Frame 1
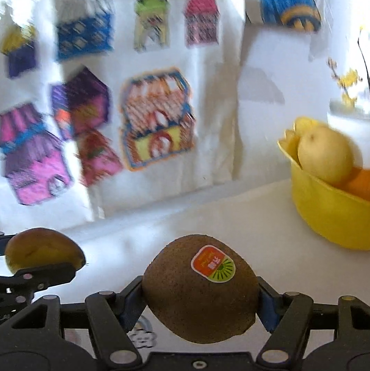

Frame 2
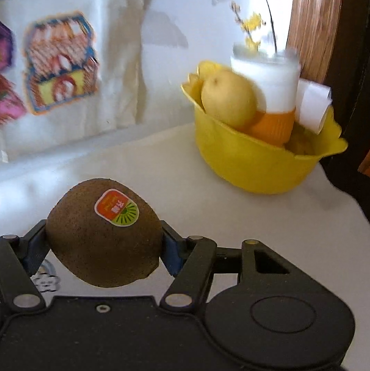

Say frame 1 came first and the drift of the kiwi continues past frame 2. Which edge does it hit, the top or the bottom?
the top
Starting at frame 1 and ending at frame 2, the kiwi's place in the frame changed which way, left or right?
left
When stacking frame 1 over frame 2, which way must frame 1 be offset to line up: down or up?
up
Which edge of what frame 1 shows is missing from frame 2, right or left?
left
